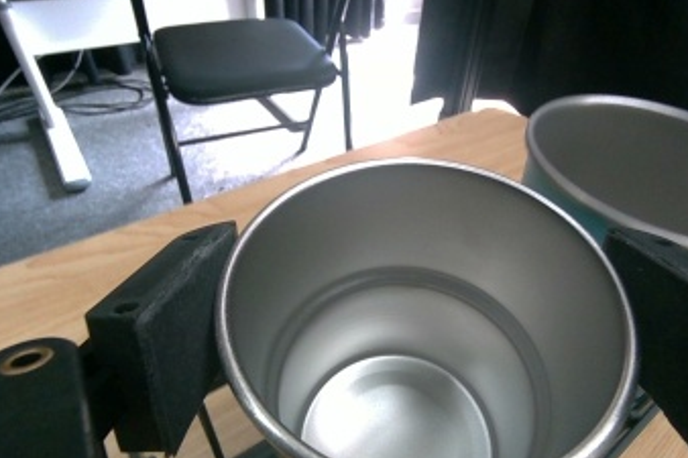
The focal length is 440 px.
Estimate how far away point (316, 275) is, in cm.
10.4
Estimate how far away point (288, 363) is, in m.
0.104
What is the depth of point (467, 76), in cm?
137.2
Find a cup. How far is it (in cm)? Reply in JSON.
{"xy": [422, 326], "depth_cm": 12.7}
